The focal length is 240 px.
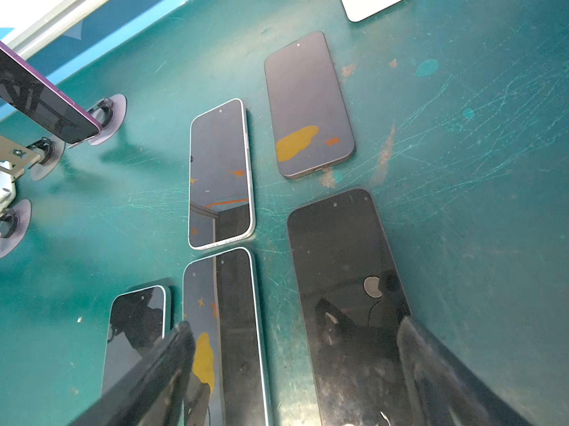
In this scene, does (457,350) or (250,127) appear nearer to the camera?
(457,350)

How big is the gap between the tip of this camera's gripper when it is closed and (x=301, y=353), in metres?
0.092

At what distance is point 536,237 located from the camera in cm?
13.8

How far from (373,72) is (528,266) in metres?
0.180

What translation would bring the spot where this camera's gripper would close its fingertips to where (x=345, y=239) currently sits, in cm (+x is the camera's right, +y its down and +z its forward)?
(4.3, -2.7, 7.8)

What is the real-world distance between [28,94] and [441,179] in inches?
17.61

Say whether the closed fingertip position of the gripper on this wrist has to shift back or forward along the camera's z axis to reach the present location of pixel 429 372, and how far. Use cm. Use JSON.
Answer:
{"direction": "back", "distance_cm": 2.0}

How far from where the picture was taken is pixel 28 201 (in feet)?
1.295

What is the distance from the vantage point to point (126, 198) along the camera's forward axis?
0.302 metres

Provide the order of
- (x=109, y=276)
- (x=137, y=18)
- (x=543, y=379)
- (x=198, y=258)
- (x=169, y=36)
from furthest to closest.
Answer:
(x=137, y=18)
(x=169, y=36)
(x=109, y=276)
(x=198, y=258)
(x=543, y=379)

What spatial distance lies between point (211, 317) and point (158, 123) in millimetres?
251

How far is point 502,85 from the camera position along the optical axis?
16.5 cm

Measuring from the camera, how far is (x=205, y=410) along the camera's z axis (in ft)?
0.618

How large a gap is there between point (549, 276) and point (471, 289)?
3.9 cm

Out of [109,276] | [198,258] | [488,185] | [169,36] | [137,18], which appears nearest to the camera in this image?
[488,185]

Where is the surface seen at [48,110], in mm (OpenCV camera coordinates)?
(-299, -122, 305)

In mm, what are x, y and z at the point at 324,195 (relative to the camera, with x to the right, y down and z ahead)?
(34, -14, 199)

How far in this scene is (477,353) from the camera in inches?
5.40

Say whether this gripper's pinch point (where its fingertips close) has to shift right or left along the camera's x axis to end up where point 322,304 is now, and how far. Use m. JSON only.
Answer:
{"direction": "right", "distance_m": 0.025}

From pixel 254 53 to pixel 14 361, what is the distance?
0.438 metres

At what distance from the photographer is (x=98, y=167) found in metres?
0.348

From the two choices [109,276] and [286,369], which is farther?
[109,276]

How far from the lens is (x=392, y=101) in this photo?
7.74 inches

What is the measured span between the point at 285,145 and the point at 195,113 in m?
0.148

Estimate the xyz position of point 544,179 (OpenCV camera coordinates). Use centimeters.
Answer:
(16.3, -2.0, 14.3)

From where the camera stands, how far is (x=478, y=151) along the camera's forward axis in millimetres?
161

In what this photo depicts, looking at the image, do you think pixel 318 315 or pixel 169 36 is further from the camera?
pixel 169 36
